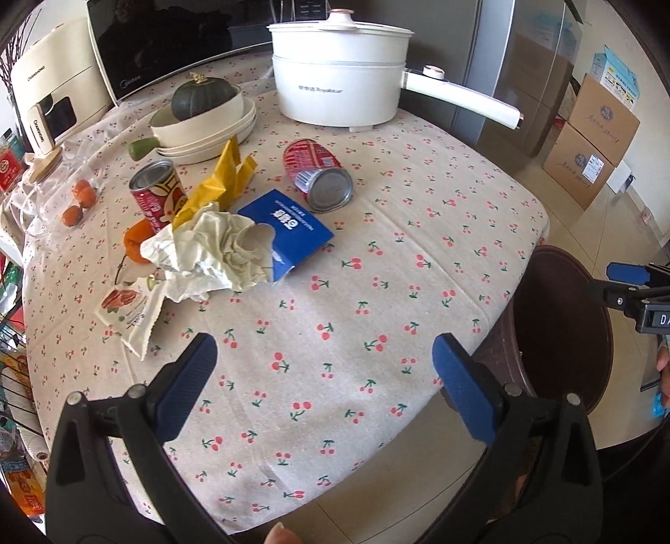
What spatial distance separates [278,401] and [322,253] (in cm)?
13.3

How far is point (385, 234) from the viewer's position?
247mm

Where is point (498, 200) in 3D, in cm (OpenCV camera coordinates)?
(23.5, -8.5, 28.2)

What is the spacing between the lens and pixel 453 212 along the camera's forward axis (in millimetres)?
266

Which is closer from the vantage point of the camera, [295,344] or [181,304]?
[295,344]

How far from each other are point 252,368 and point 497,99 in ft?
1.956

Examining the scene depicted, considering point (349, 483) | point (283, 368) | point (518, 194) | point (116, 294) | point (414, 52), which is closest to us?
point (283, 368)

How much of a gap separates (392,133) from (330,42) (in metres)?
0.179

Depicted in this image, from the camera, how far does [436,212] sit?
10.46 inches

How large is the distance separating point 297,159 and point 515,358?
1.040 ft

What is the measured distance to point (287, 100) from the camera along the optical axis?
34.4 centimetres

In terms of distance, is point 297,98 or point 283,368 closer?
point 283,368

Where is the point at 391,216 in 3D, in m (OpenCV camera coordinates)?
(0.071, -0.050, 0.261)

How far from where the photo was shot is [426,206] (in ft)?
0.887

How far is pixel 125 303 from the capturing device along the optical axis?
206 millimetres

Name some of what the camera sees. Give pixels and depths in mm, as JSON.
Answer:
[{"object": "tipped red can", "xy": [320, 173], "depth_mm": 229}, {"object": "blue carton", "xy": [289, 228], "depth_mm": 221}, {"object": "white electric pot", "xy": [338, 71], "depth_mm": 277}, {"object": "long handle", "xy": [460, 96], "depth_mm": 294}, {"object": "yellow wrapper", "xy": [217, 183], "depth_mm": 220}, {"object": "snack packet", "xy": [126, 309], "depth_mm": 200}]

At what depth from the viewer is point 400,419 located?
0.515ft

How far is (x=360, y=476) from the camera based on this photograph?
355mm
